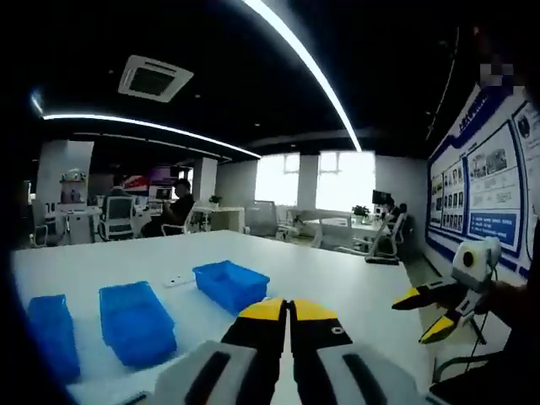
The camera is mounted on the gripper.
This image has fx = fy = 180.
Tell me how far into the scene the spot at [359, 301] sits, measured from the camera.
=> 0.39 m
please estimate depth for the spot at [185, 327]
=> 0.24 m
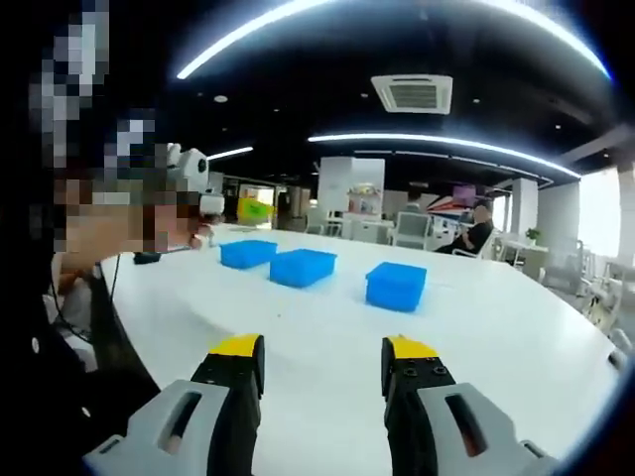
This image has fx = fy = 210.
Tell me how far into the scene the spot at [165, 127] sits, measured from the camera.
=> 3.00 m
please estimate depth for the spot at [429, 165]
=> 4.44 m
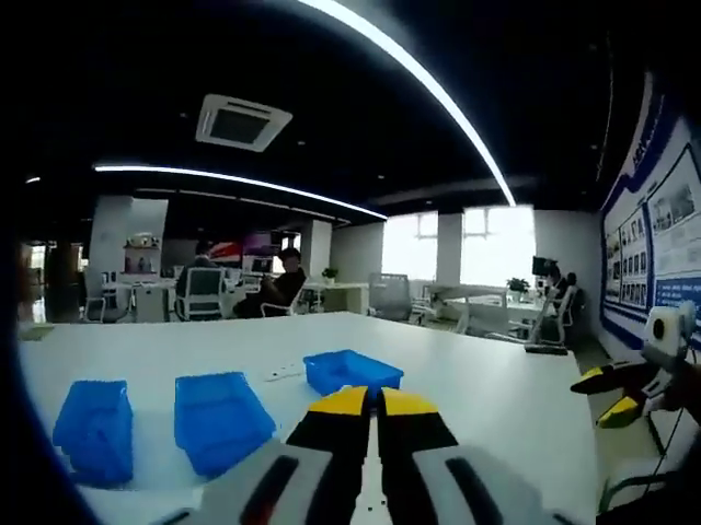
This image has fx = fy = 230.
Tell me how far into the scene the spot at [443, 385] sits, measured from the camera.
=> 0.44 m
please estimate depth for the spot at [397, 247]
=> 5.64 m
